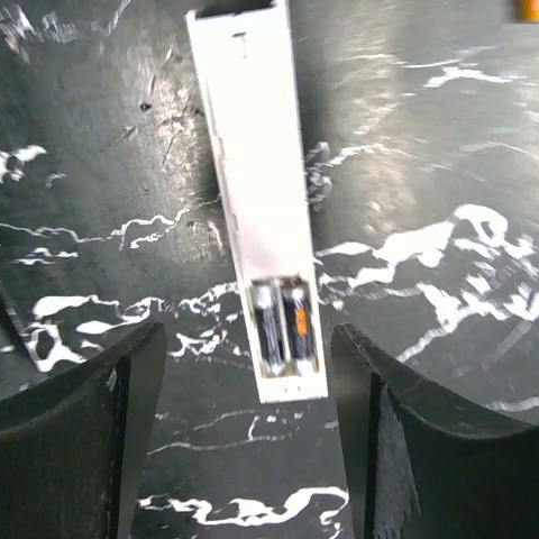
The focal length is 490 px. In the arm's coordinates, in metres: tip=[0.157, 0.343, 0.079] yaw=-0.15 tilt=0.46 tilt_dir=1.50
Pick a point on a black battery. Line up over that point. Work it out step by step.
Black battery: at (262, 291)
Where the gripper would land: (252, 281)
Gap right in the picture ≈ 0.004 m
Gap up in the picture ≈ -0.004 m
Picture right, in the arm's axes = (cos(yaw), sin(yaw)) = (cos(-0.15), sin(-0.15)) = (0.989, -0.149)
Picture up, in the arm's axes = (-sin(yaw), cos(yaw)) = (0.149, 0.989)
Move = gap right × picture right + gap up × picture up = 0.004 × (0.989, -0.149) + (-0.004) × (0.149, 0.989) = (0.003, -0.005) m
New position = tip + move = (0.157, 0.343) + (0.003, -0.005) = (0.160, 0.338) m
Length of the move = √(0.003² + (-0.005)²) = 0.006 m
Already lined up (within 0.02 m)? 0.006 < 0.02, so yes
